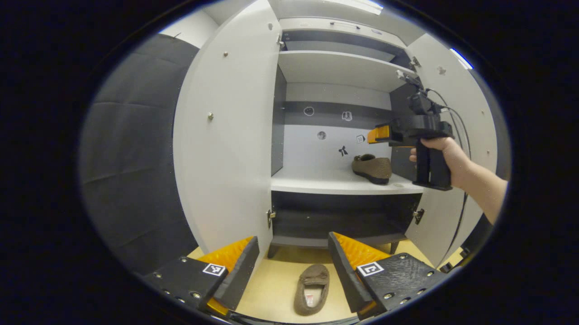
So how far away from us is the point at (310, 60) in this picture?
approximately 14.5 inches
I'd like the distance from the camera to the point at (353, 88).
approximately 19.7 inches
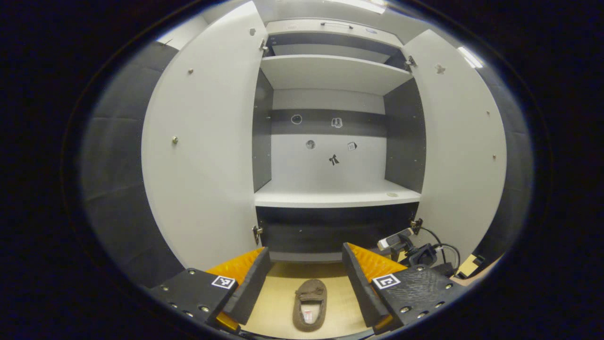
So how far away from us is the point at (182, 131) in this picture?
approximately 4.8 inches
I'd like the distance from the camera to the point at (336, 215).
approximately 22.8 inches
